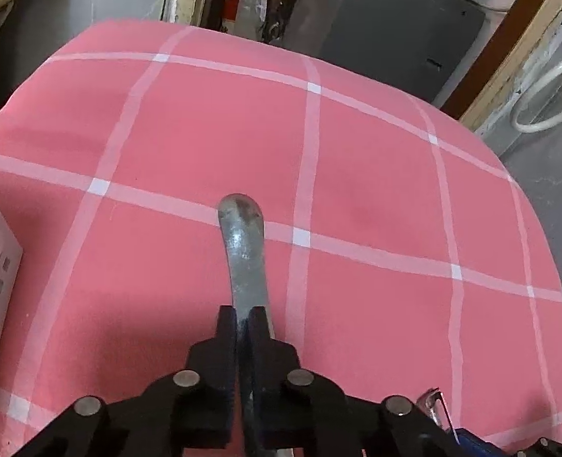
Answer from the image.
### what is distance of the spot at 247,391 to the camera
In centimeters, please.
10.6 cm

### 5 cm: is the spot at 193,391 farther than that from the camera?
Yes

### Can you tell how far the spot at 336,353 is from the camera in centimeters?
13.3 cm

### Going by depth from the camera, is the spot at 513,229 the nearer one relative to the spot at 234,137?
No

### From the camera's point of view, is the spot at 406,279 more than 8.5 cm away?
Yes

